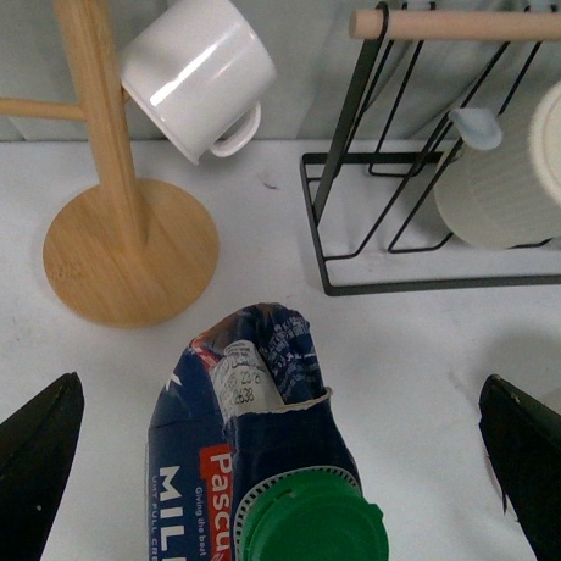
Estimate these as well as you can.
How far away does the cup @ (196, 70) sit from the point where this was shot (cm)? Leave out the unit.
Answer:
24.2
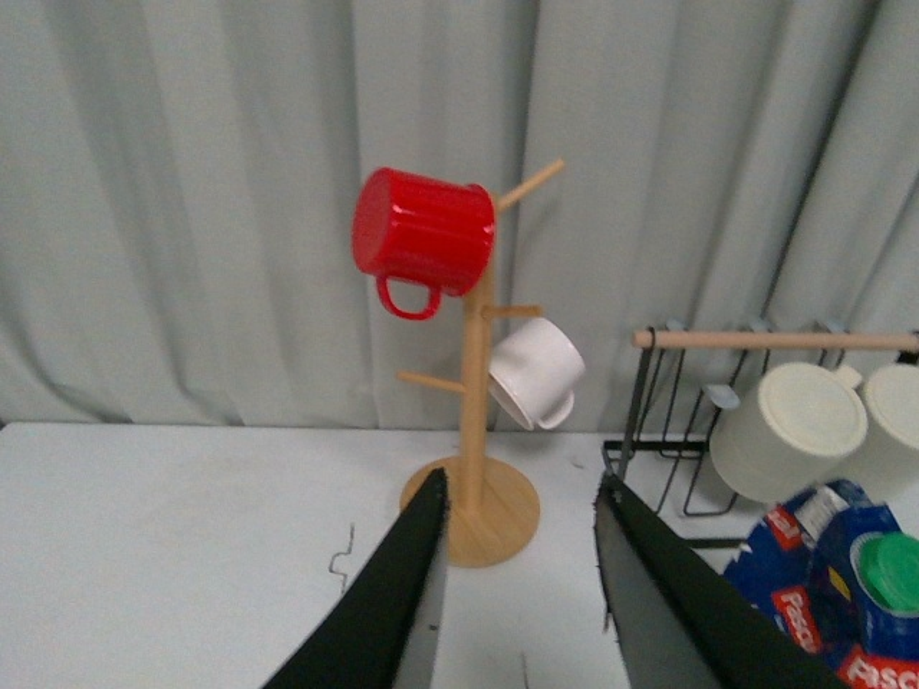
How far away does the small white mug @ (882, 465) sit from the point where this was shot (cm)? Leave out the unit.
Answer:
42.3
